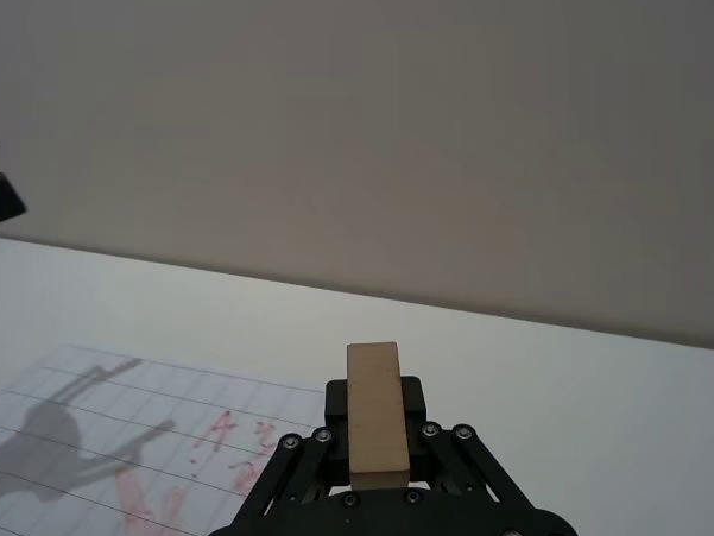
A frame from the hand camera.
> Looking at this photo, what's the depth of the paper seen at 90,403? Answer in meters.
0.359
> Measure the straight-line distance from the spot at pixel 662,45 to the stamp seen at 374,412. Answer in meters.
0.275
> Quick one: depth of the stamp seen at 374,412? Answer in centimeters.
14.6
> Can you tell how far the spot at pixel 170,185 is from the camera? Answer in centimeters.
46.5
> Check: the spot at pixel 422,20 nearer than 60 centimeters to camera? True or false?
True.
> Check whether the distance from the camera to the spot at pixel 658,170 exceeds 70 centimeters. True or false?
False.
